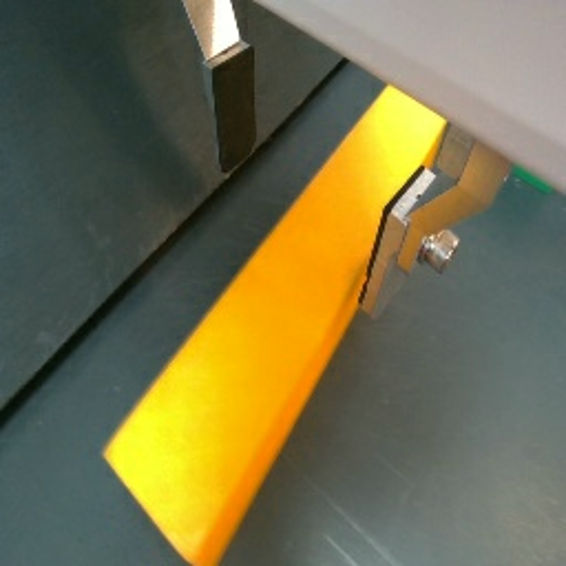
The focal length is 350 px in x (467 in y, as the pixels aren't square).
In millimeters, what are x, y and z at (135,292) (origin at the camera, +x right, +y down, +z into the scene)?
(-70, 3, 173)

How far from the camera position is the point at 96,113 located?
0.519 ft

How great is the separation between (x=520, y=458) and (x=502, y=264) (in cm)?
8.2

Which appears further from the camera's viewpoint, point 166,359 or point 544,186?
point 544,186

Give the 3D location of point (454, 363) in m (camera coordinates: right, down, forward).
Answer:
(0.083, 0.027, 0.161)

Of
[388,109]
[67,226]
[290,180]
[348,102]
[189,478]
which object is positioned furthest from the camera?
[348,102]

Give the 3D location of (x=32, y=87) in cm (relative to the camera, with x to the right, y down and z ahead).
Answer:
(-10.2, -6.2, 14.3)

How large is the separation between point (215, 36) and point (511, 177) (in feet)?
0.66

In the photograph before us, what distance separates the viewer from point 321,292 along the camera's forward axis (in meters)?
0.13

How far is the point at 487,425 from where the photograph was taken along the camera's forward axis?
5.82 inches

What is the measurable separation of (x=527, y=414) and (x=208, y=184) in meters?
0.18

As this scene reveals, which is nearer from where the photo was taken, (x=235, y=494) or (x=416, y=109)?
(x=235, y=494)

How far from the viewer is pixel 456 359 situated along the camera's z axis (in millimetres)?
162

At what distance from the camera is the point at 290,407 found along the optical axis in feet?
0.39

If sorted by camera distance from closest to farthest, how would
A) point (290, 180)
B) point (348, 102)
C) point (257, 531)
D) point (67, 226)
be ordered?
point (257, 531), point (67, 226), point (290, 180), point (348, 102)

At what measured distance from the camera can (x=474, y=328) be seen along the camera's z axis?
0.17 m

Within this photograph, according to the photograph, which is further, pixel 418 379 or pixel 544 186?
pixel 544 186

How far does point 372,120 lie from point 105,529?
0.18 m

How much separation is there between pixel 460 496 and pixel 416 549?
25 millimetres

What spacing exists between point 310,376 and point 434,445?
6.1 centimetres

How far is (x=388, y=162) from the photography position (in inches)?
6.61

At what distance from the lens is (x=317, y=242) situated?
144 millimetres

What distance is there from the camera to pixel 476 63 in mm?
58
